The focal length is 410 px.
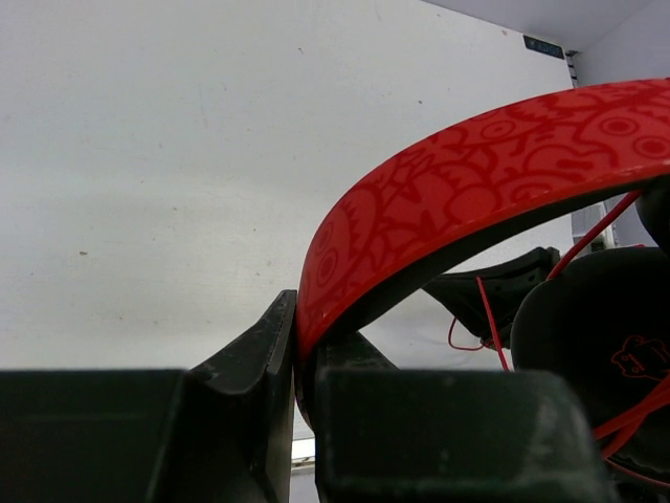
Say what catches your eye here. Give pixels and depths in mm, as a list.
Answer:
- patterned red headband (471, 178): 77 mm

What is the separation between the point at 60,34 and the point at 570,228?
80.8cm

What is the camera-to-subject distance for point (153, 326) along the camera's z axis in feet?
1.436

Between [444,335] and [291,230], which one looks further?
[444,335]

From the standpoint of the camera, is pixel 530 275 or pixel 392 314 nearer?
pixel 530 275

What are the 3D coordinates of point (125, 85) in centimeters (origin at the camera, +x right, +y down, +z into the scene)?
(-24.6, -20.7, 49.5)

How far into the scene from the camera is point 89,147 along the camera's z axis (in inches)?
18.17

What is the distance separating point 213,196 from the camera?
0.499 meters

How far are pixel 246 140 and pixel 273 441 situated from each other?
50.4cm

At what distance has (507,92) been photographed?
2.459 feet

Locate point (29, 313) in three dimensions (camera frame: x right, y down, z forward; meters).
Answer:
(-0.293, 0.057, 0.400)

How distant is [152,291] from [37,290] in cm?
10.7

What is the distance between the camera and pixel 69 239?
43.0cm

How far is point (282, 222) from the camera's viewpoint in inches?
20.57

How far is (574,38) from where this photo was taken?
0.851m

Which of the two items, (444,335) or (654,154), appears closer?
(654,154)

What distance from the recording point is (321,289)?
0.306 ft
